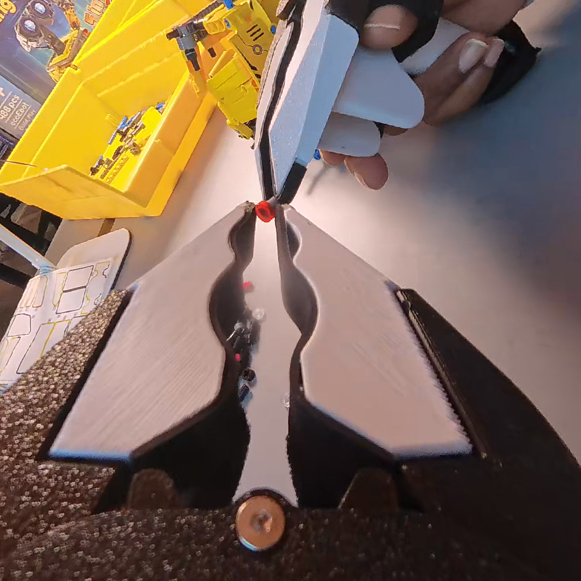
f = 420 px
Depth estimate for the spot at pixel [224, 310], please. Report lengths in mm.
About 97mm.
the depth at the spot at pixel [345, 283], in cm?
The depth is 10.0cm.
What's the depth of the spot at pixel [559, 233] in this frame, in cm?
It's about 18.9cm away.
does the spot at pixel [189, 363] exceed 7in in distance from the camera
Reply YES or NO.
NO.
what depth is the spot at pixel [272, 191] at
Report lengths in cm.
About 16.1cm from the camera.
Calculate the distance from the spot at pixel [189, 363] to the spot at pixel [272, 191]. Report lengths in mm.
Around 98mm.
